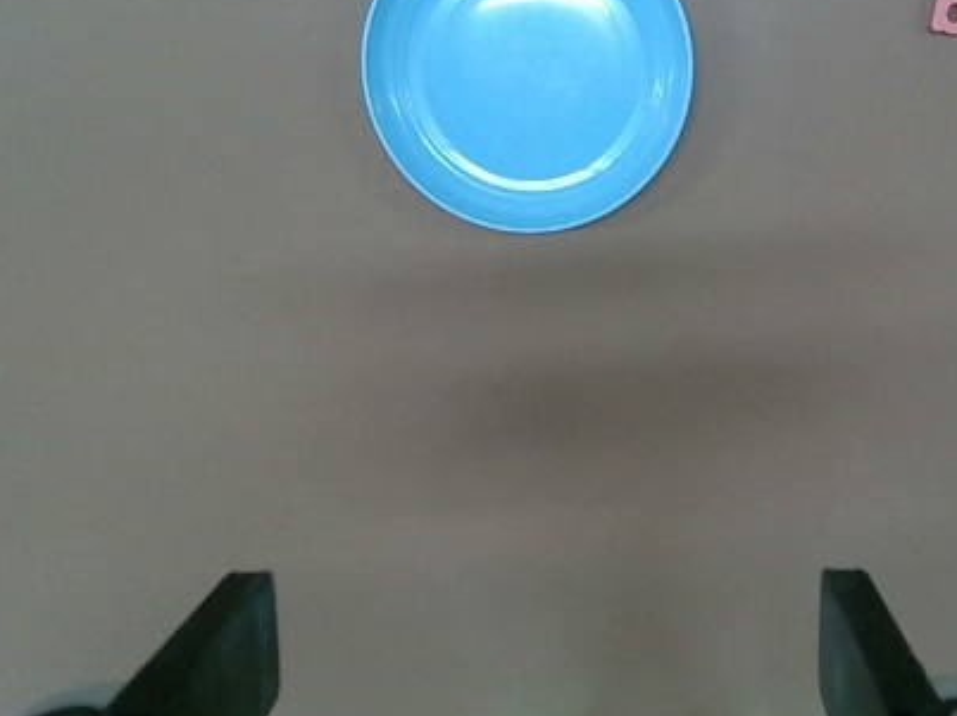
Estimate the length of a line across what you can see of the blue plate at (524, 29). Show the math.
Real size ≈ 19.7 cm
Edge pixels: (363, 65), (691, 65)
Size in pixels = 691 - 363 = 328 px
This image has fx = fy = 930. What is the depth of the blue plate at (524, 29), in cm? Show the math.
Distance from the camera = focal length · real size / size in pixels = 930 · 19.7 / 328 = 55.9 cm
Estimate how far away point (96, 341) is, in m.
0.615
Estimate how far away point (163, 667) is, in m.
0.119
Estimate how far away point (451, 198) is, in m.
0.574
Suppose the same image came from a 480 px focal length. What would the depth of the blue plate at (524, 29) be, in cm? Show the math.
Distance from the camera = focal length · real size / size in pixels = 480 · 19.7 / 328 = 28.8 cm
